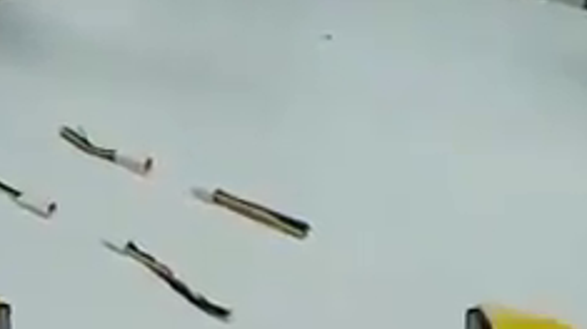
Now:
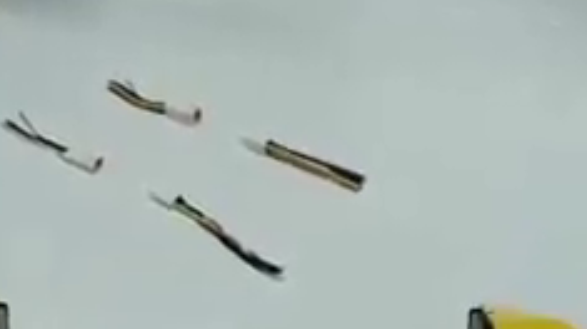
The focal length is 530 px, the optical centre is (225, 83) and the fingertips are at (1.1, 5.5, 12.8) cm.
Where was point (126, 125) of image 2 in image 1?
[77, 171]
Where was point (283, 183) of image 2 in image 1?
[231, 230]
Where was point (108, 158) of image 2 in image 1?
[61, 203]
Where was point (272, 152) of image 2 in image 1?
[220, 200]
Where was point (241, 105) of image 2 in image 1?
[190, 155]
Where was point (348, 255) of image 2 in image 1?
[297, 299]
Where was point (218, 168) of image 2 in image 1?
[167, 215]
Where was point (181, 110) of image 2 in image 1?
[131, 159]
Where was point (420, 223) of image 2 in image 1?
[366, 268]
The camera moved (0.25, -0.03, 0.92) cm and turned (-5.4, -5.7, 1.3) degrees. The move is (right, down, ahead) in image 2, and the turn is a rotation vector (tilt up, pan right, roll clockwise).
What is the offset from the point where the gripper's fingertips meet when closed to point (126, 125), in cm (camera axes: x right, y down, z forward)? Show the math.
In image 1: (77, 171)
Lens distortion: small
Without the rotation = (77, 171) rotated by (5.4, 5.7, -1.3) degrees = (135, 122)
Parallax in x = 135 − 126 = 9 px, too small to triangulate
Estimated depth ≈ 36.8 cm
Right of the camera ≈ -7.0 cm
Down from the camera ≈ 3.0 cm
From the fingertips = (right, down, depth) − fingertips = (-7.0, 3.0, 36.8) − (1.1, 5.5, 12.8) = (-8.1, -2.5, 24.0) cm
Between the fingers? no
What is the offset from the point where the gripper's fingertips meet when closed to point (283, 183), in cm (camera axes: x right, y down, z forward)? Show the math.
In image 1: (231, 230)
Lens distortion: small
Without the rotation = (231, 230) rotated by (5.4, 5.7, -1.3) degrees = (286, 177)
Parallax in y = 177 − 183 = -6 px, too small to triangulate
Estimated depth ≈ 31.1 cm
Right of the camera = (x − centre x) × depth / focal length = (283 − 225) × 31.1 / 530 = 3.4 cm
Down from the camera = (y − centre y) × depth / focal length = (183 − 83) × 31.1 / 530 = 5.9 cm
From the fingertips = (right, down, depth) − fingertips = (3.4, 5.9, 31.1) − (1.1, 5.5, 12.8) = (2.3, 0.4, 18.3) cm
Between the fingers? no
